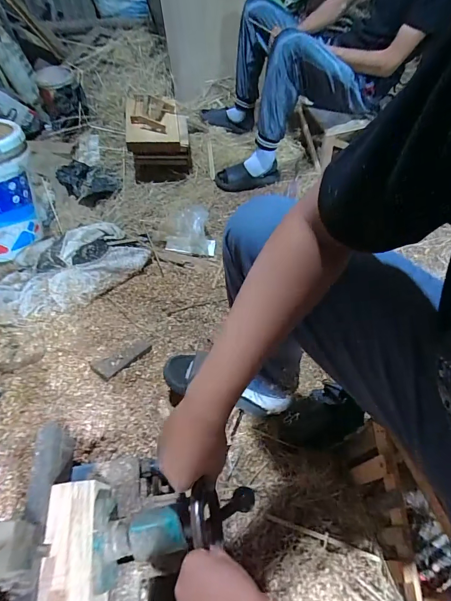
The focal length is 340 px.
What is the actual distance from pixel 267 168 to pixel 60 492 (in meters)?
1.19

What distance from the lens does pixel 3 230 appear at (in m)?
0.99

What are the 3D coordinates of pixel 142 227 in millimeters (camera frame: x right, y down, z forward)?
(-286, -251, 1154)

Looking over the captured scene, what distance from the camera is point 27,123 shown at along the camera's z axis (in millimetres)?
1378

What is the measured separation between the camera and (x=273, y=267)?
0.36 m

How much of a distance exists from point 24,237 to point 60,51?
1.23 meters

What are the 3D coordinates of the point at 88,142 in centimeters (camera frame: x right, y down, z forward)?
(-57.3, -66.5, 139.6)

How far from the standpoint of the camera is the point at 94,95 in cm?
149.7

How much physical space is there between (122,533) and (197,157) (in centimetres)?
129.6

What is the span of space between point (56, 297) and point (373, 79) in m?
1.23

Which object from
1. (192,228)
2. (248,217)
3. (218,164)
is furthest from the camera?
(218,164)

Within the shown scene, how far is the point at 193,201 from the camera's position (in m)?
1.29

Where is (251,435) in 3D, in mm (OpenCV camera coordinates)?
(56, 298, 758)

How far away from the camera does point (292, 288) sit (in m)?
0.36

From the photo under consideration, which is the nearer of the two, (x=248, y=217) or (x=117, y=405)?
(x=248, y=217)

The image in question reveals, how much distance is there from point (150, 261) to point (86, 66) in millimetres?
1273

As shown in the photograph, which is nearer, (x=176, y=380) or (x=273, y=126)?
(x=176, y=380)

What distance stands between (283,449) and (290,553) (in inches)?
6.87

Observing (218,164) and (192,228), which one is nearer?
(192,228)

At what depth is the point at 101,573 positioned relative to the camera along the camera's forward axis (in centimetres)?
43.9

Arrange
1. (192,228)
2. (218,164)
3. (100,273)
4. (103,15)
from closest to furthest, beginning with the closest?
(100,273) < (192,228) < (218,164) < (103,15)

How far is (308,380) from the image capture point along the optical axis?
0.86 m

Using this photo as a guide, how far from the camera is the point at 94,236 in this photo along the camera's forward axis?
105.8cm
